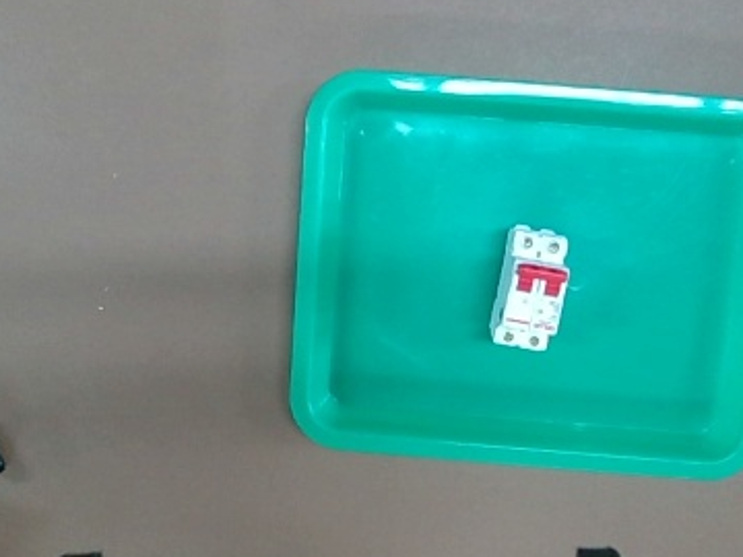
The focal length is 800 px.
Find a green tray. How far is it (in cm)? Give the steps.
Position in the image: (347, 293)
Opposite edges: (530, 464), (558, 88)
Span in the image = sqrt((558 - 530)^2 + (464 - 88)^2) = 377 px
True span ≈ 26.0 cm
Distance from the camera = focal length * true span / span in the image = 800 * 26.0 / 377 = 55.2 cm
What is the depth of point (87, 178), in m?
0.574
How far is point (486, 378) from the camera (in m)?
0.582
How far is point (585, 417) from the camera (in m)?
0.583
